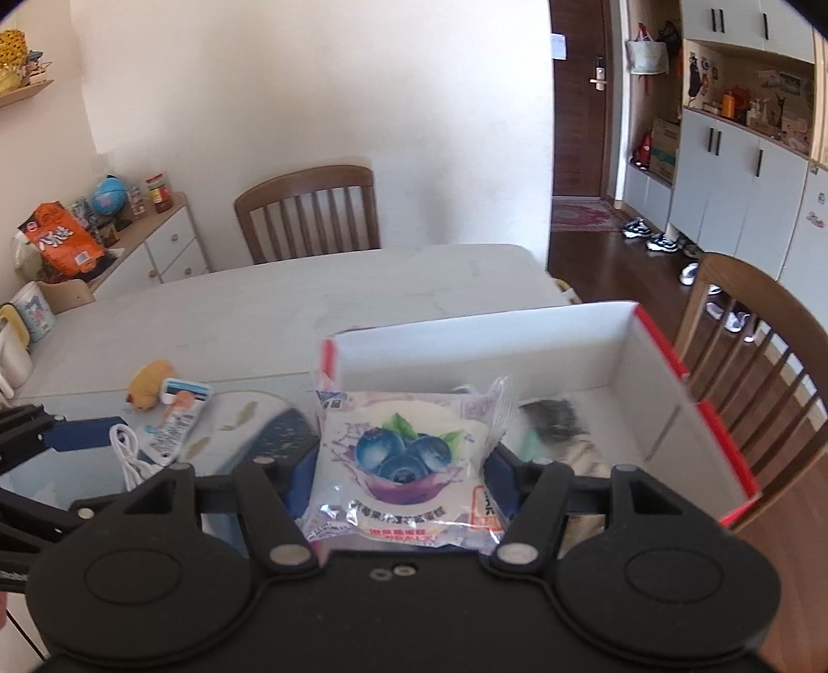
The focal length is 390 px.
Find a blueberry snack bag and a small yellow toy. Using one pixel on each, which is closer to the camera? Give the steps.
Blueberry snack bag: pixel (401, 461), depth ≈ 11.5 cm
Small yellow toy: pixel (145, 389), depth ≈ 40.1 cm
Comparison: 11.5 < 40.1
Closer to the camera: blueberry snack bag
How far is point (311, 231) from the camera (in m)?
1.244
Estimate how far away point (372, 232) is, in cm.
121.9
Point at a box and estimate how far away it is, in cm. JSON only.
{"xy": [665, 134], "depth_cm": 174.6}
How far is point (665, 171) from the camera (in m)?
1.880
